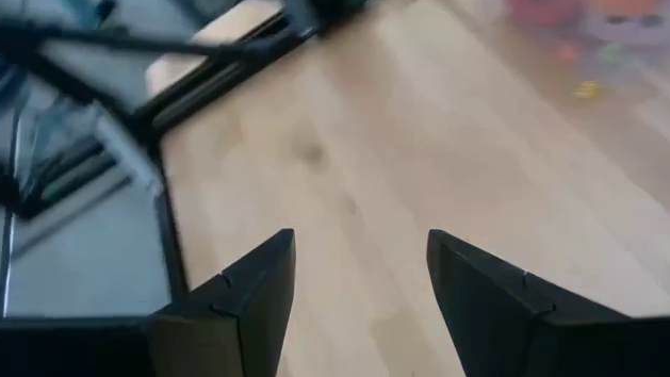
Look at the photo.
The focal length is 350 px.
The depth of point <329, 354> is 34.6 cm.
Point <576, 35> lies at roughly 37.7 cm from the camera.
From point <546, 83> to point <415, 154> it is 16.1 cm.
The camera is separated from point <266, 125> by 49.5 cm.
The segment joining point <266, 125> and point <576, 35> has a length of 39.1 cm.
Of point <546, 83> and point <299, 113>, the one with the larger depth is point <299, 113>.
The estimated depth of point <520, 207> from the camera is 33.8 cm.
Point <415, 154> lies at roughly 39.8 cm from the camera.
